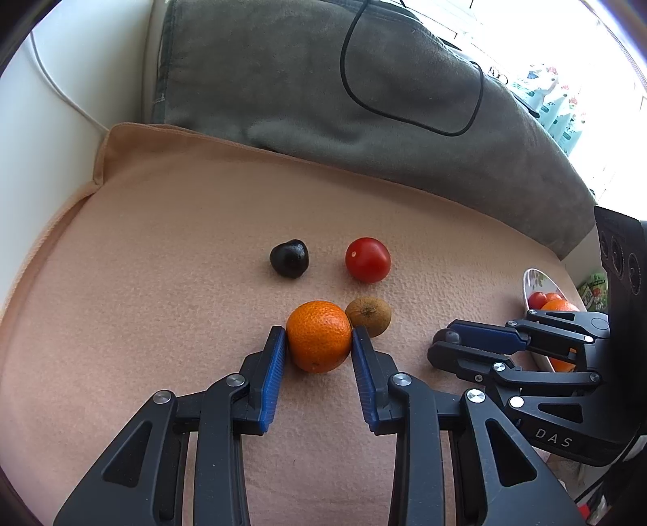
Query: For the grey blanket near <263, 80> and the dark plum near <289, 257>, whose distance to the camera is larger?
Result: The grey blanket.
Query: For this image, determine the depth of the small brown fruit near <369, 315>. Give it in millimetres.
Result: About 136 millimetres.
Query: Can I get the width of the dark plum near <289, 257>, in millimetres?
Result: About 24 millimetres.
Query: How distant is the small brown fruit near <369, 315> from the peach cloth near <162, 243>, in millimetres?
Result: About 143 millimetres.
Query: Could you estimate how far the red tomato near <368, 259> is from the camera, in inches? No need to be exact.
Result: About 6 inches.
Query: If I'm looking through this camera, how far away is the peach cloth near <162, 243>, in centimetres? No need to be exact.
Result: About 15 centimetres.
